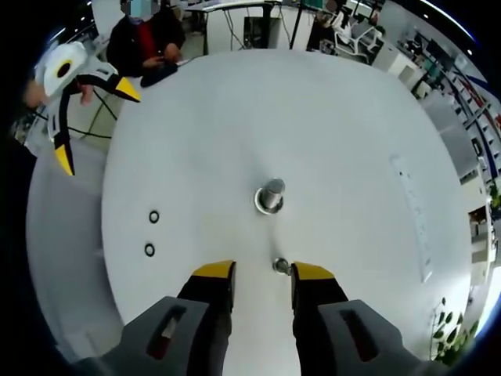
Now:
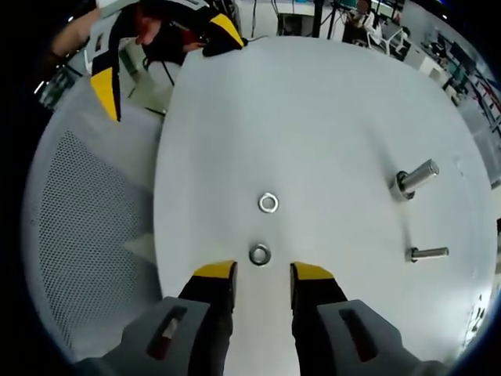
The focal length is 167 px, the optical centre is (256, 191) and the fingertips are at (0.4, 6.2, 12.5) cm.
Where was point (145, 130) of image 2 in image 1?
[92, 162]
